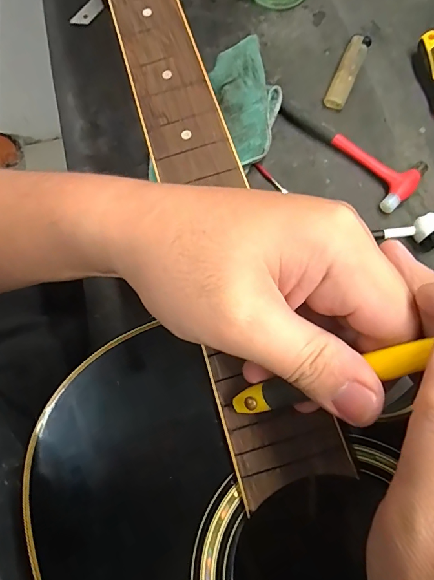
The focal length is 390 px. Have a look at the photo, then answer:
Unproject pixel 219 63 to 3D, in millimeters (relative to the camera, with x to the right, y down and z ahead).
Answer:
(2, -192, 345)

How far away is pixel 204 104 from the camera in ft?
0.855

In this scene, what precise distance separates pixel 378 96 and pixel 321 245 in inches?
12.56

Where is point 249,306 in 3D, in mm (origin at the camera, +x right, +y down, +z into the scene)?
(12, 6, 140)

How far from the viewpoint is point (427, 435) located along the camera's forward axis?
0.113 metres

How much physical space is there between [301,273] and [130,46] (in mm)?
230

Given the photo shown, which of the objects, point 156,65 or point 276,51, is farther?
point 276,51

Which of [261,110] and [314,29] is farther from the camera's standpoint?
[314,29]

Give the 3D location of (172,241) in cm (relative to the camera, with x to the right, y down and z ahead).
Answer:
(-1.7, -1.9, 15.4)

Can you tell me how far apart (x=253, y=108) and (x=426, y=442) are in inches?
12.41

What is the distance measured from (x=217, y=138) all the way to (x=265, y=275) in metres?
0.142

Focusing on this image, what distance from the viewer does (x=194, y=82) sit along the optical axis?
0.264 m

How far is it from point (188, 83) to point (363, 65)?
0.727 ft

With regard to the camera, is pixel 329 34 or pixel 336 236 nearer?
pixel 336 236

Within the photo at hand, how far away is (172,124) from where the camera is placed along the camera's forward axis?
258 mm

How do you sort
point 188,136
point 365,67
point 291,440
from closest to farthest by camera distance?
point 291,440 < point 188,136 < point 365,67

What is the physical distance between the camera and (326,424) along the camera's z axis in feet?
0.647

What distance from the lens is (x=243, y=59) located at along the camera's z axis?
13.73 inches

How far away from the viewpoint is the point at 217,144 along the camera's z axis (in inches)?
9.88

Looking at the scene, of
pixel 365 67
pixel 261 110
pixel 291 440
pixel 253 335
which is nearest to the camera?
pixel 253 335

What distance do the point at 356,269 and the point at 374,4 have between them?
414 mm

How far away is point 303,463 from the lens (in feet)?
0.630

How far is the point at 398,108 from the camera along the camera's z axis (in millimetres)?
380
